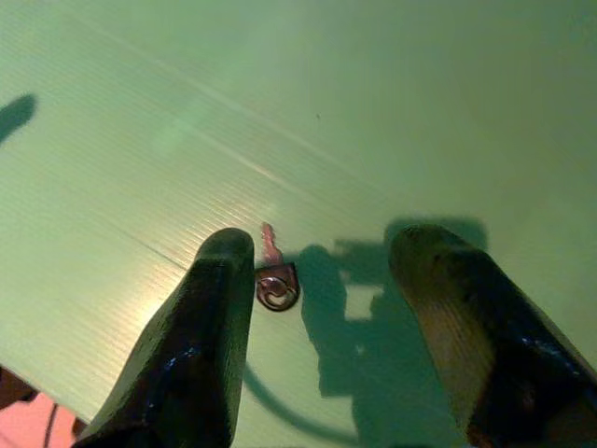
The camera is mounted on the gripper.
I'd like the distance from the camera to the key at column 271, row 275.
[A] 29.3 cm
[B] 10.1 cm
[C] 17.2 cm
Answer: [C]
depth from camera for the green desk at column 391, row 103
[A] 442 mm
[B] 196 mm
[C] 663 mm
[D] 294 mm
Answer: [B]
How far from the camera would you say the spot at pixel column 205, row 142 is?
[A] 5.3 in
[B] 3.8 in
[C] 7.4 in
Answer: [C]
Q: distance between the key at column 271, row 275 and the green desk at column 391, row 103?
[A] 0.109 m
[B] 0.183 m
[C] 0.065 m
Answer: [A]
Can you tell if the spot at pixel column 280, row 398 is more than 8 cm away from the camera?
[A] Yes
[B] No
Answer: [A]
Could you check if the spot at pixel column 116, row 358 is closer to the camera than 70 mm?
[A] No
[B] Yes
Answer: [A]
